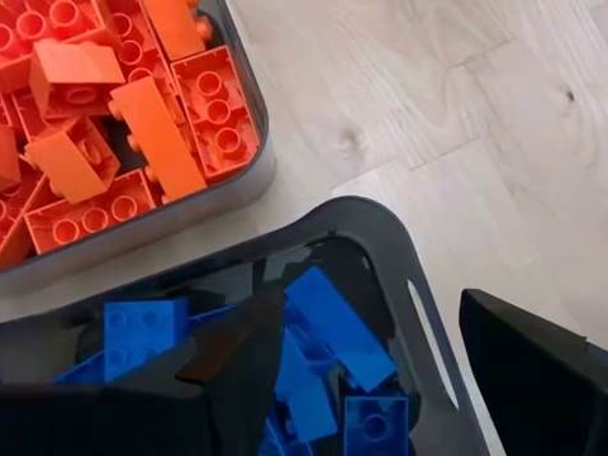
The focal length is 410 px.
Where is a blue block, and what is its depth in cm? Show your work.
Location: (313, 295)
Endpoints: (299, 279), (383, 379)
Size in the image = √((383 − 299)² + (379 − 279)²) = 131 px
Physical size ≈ 6.4 cm
Depth = focal length × physical size / size in the image = 410 × 6.4 / 131 = 20.0 cm
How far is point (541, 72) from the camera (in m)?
0.244
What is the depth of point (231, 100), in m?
0.210
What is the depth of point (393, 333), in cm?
23.4
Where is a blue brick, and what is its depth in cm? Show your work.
Location: (309, 424)
Endpoints: (290, 418), (330, 405)
Size in the image = √((330 − 290)² + (418 − 405)²) = 42 px
Physical size ≈ 2.0 cm
Depth = focal length × physical size / size in the image = 410 × 2.0 / 42 = 19.5 cm
